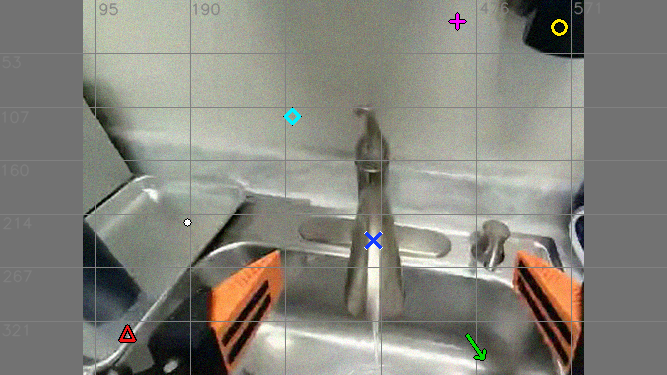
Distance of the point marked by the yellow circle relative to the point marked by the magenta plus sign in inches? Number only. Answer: 5.3
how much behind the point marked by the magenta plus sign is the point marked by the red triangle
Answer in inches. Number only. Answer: 2.5
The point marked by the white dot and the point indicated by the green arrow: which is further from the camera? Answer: point marked by the white dot
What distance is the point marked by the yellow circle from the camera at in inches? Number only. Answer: 9.6
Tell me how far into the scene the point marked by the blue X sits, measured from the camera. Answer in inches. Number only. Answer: 9.7
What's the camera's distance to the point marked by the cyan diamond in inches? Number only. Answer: 20.8
